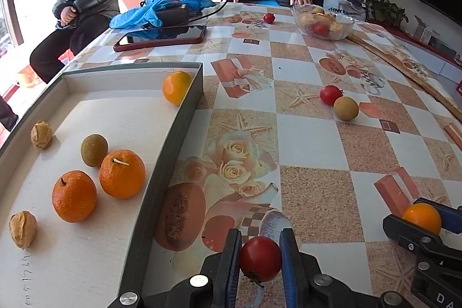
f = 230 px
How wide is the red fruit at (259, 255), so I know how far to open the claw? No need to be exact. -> 2 centimetres.
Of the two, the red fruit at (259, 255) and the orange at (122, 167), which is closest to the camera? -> The red fruit.
